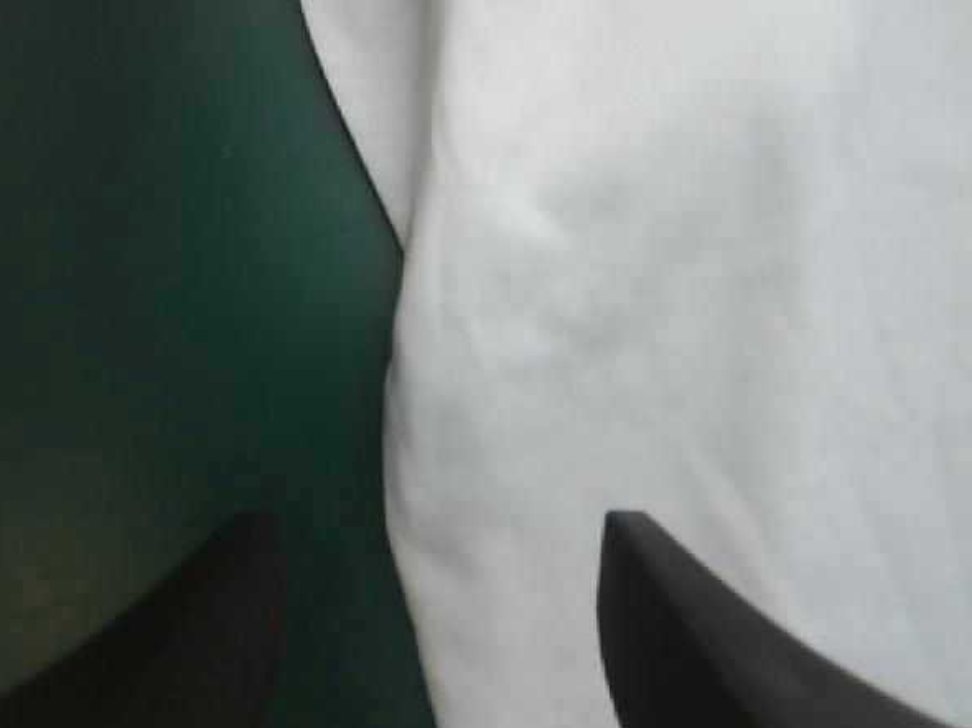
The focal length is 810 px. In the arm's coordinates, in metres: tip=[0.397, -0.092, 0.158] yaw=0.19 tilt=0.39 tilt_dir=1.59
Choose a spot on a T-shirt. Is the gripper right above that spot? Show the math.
T-shirt: pixel (681, 218)
Spot straight below the gripper: (425, 495)
Offset right in the image ≈ 0.063 m
Offset up in the image ≈ 0.064 m
Image right, in the arm's axes = (cos(yaw), sin(yaw)) = (cos(0.19), sin(0.19)) = (0.982, 0.189)
Image up, in the arm's axes = (-sin(yaw), cos(yaw)) = (-0.189, 0.982)
Move = offset right * image right + offset up * image up = 0.063 * (0.982, 0.189) + 0.064 * (-0.189, 0.982) = (0.050, 0.075) m
Target = tip + move = (0.397, -0.092) + (0.050, 0.075) = (0.447, -0.017) m
Distance to move = sqrt(0.050^2 + 0.075^2) = 0.090 m
Lined up (within 0.02 m)? 0.090 >= 0.02, so no
